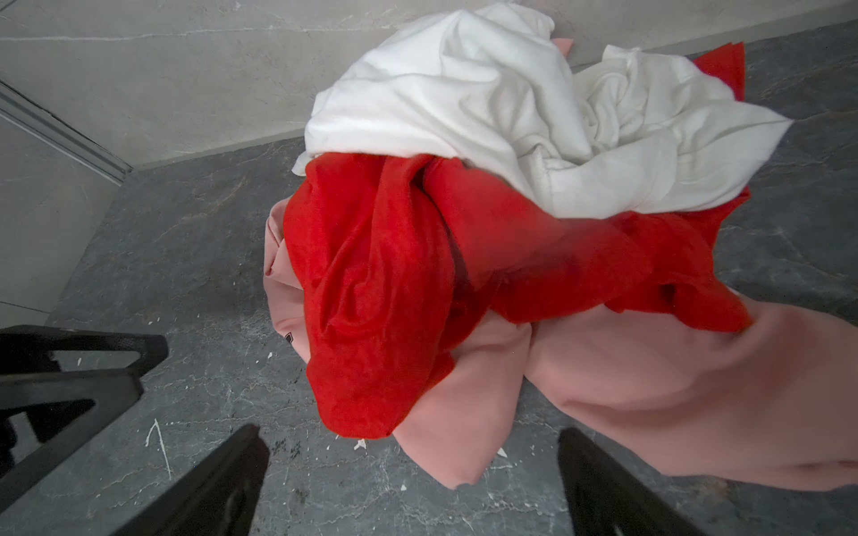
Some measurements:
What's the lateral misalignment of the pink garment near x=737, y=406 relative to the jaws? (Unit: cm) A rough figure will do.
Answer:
Something like 17 centimeters to the right.
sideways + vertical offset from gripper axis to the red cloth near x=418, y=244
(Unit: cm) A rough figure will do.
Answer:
To line the gripper up with the red cloth near x=418, y=244 in its own frame, it should move 1 centimeter to the right and 3 centimeters up.
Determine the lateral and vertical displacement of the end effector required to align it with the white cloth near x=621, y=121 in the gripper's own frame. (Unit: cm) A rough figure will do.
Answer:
The gripper should go 16 centimeters to the right and 8 centimeters up.
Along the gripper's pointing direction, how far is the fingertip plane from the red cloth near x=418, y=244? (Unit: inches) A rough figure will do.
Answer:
3 inches along the approach axis.
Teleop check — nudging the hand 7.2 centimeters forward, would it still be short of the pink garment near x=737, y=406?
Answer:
No.
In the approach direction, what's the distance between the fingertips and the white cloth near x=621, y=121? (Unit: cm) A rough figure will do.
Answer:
19 centimeters or so.
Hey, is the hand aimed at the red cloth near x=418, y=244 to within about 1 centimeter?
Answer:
No.
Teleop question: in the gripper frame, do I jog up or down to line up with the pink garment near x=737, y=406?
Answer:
It's down in the gripper's frame.
